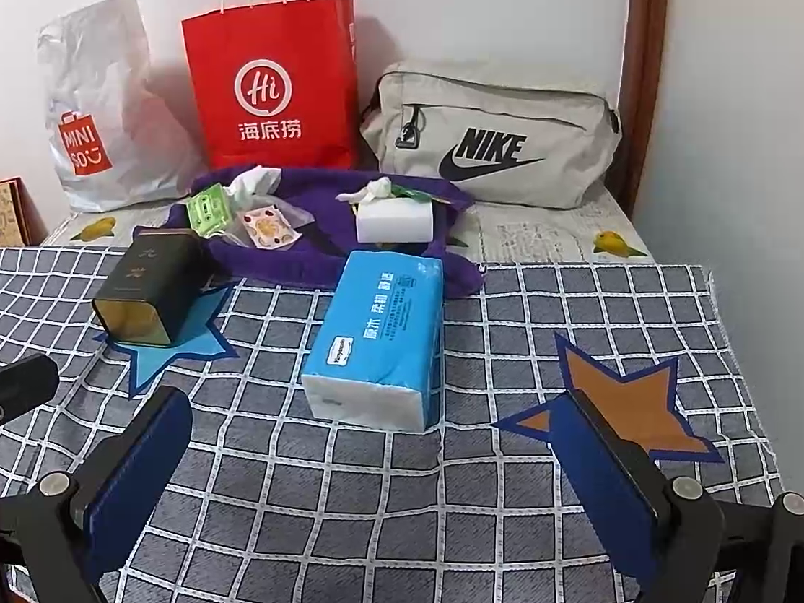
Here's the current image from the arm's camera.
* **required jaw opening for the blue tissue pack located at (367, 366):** 9.1 centimeters
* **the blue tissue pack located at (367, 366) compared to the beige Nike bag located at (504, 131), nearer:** the blue tissue pack
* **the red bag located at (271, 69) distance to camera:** 55.8 centimeters
